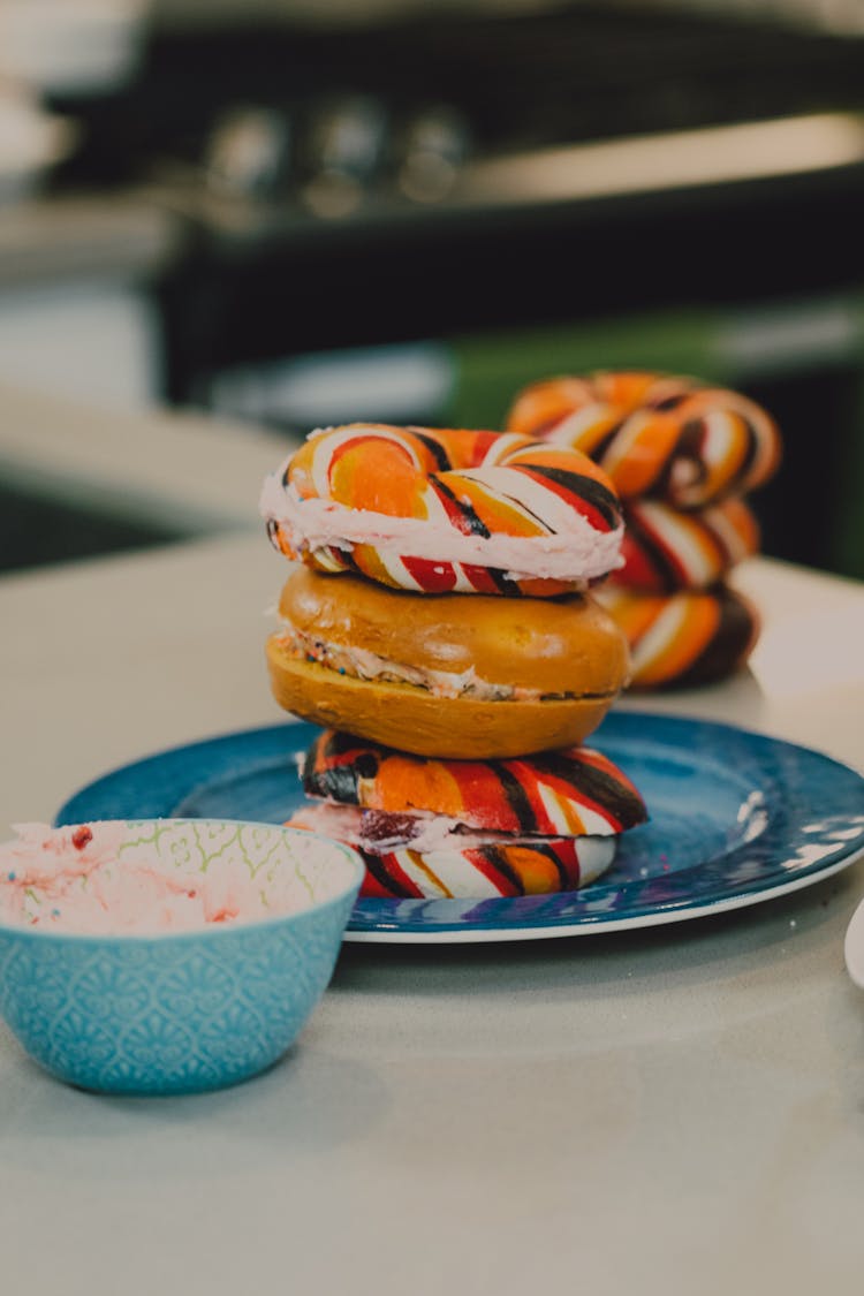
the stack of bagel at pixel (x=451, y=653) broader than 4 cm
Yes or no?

yes

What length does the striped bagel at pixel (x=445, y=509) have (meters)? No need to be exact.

0.10 m

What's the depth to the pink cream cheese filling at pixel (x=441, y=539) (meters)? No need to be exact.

0.85 m

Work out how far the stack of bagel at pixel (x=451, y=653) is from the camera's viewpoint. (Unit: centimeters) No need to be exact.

86 cm

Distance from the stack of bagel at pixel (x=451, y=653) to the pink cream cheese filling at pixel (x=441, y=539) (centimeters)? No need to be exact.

4 cm

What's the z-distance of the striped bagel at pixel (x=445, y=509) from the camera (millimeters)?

851 mm

